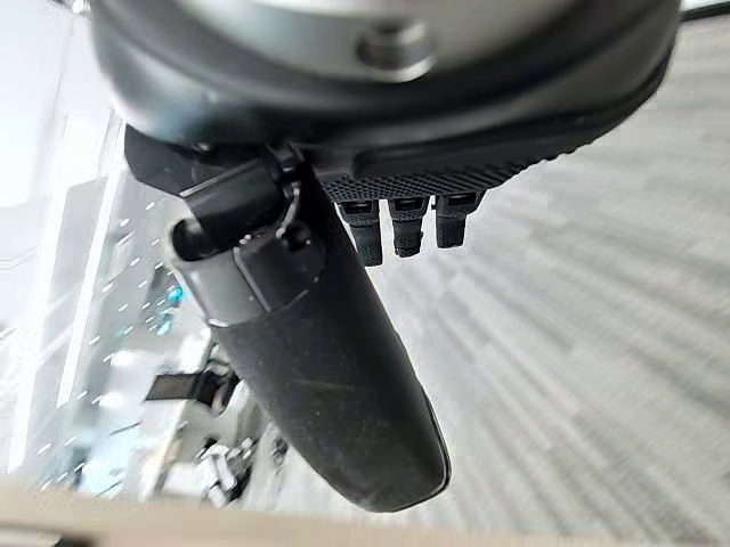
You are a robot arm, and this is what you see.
Looking at this photo, would you say pixel (503, 409) is nearer to the camera than pixel (399, 467)? Yes or no?
No.
Looking at this photo, would you say pixel (459, 227) is nearer to the camera than pixel (350, 252)? Yes or no?
No.
Looking at this photo, would you say pixel (403, 478) is nearer to the camera than pixel (525, 414)? Yes or no?
Yes.
What's the distance to pixel (603, 435) from the camera position? (in cm)
~66.3 cm.
Roughly how far is pixel (459, 227) from pixel (603, 435) in the actual scene? (in cm)
~72.0 cm.
